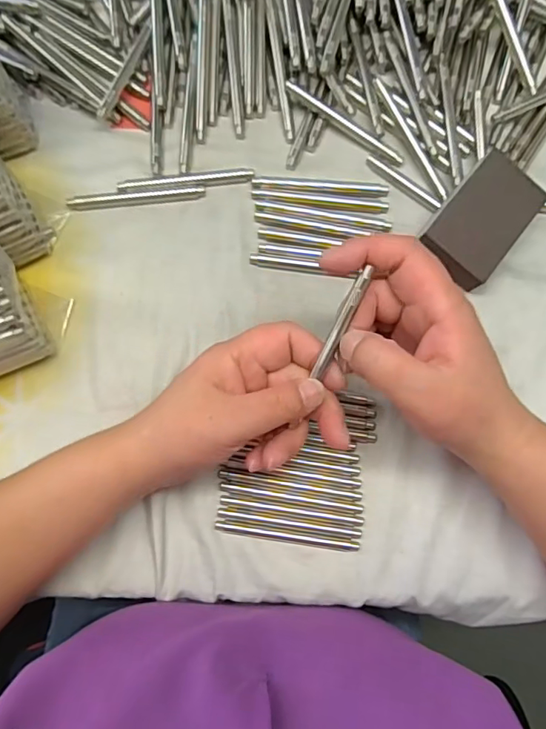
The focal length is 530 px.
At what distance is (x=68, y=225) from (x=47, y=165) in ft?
0.168

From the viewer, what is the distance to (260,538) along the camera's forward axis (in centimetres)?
32.8

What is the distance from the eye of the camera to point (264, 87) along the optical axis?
0.406m

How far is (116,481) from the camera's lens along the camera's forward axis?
0.281 metres

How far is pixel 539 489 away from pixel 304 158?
0.271 meters

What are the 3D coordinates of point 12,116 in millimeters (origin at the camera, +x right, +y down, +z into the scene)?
(-163, -148, 368)

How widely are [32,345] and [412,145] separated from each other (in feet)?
0.935

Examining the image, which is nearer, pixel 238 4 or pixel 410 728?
pixel 410 728

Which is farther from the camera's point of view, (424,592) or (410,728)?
(424,592)

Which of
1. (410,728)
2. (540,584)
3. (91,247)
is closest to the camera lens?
(410,728)

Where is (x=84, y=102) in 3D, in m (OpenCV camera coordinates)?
(-0.127, -0.169, 0.398)

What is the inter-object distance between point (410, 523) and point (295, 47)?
32.9 centimetres

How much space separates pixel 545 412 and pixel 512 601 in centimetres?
12.6

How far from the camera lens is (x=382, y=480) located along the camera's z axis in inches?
13.25

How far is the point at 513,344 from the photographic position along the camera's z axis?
35.9 centimetres

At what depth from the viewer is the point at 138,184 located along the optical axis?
392 mm

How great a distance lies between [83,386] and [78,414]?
20 mm

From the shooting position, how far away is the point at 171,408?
276mm

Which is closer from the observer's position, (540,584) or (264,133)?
(540,584)

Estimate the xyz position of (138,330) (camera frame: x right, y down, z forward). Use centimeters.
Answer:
(-9.0, -1.8, 36.5)

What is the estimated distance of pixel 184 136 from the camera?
40.0 cm

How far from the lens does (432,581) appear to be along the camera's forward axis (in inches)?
12.56

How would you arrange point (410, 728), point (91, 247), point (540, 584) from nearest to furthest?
point (410, 728) < point (540, 584) < point (91, 247)
